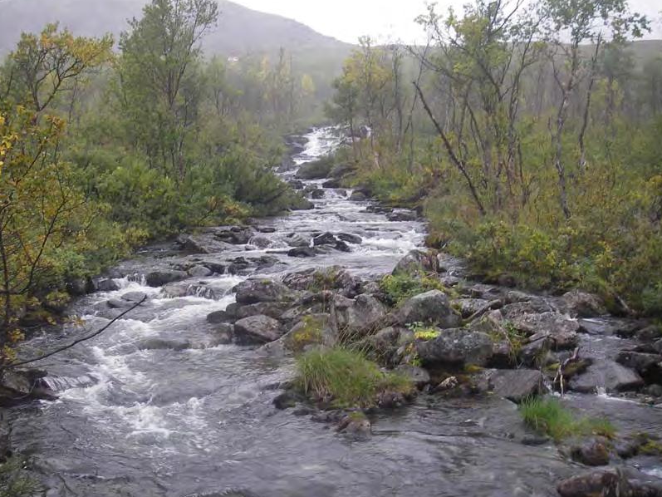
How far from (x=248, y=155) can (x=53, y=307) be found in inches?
809

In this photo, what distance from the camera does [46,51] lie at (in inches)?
762

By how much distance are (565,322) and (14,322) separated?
9.61 m

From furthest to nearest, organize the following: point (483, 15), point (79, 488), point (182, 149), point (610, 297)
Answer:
point (182, 149) > point (483, 15) > point (610, 297) > point (79, 488)

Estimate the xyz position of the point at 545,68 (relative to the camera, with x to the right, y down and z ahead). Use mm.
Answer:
(22302, -18725, 61965)

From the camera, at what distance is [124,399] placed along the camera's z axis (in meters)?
9.48

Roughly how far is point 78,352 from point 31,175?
5944 mm

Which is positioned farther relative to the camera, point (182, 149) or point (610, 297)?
point (182, 149)

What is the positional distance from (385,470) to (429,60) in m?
22.7

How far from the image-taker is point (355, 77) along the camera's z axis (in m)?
43.5

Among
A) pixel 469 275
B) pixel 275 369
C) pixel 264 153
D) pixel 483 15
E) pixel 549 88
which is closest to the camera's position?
pixel 275 369

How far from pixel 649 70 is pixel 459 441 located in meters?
55.5

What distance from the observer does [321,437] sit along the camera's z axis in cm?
815

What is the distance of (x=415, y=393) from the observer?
30.5ft

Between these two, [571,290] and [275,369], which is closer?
[275,369]

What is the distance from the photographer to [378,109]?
152 feet

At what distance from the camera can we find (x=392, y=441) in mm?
7944

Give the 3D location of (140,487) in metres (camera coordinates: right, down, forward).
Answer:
(-2.23, 2.80, 6.91)

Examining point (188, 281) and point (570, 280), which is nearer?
point (570, 280)

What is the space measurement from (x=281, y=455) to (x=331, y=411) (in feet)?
4.05

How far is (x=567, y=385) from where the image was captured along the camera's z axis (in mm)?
9367

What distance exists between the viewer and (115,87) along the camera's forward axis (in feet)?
90.7

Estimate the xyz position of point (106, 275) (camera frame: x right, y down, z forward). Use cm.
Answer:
(-643, 77, 1687)
